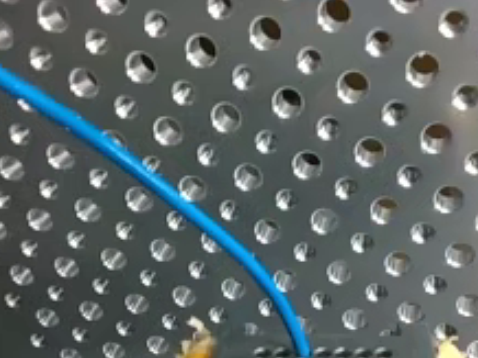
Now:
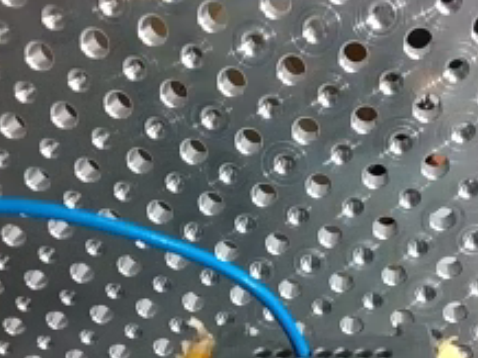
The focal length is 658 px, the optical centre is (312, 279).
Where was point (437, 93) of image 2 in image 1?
out of view
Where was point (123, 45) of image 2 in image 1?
out of view
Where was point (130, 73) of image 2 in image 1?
out of view
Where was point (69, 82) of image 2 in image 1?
out of view
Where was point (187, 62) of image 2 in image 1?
out of view
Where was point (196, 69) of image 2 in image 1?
out of view
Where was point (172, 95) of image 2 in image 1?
out of view
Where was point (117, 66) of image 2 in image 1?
out of view
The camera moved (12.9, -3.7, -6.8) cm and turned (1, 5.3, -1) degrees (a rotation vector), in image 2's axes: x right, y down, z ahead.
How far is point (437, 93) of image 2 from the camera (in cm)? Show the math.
In image 1: out of view, so can't triangulate
Estimated depth: about 20.8 cm
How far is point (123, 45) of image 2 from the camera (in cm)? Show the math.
In image 1: out of view, so can't triangulate
Estimated depth: about 21.0 cm
